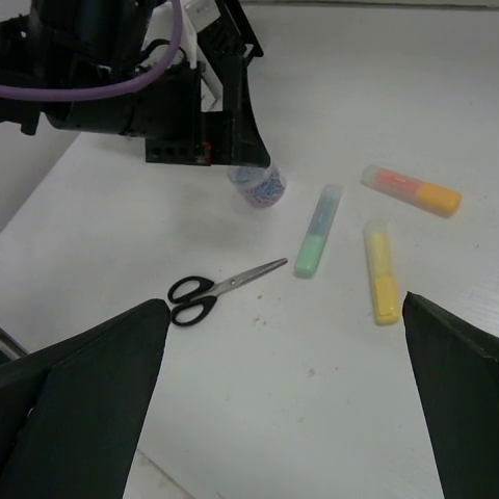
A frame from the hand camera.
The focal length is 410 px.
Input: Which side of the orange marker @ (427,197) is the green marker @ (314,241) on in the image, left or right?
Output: left
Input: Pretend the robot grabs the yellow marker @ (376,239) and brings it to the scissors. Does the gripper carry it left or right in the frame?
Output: left
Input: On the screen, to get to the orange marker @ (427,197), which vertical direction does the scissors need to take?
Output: up
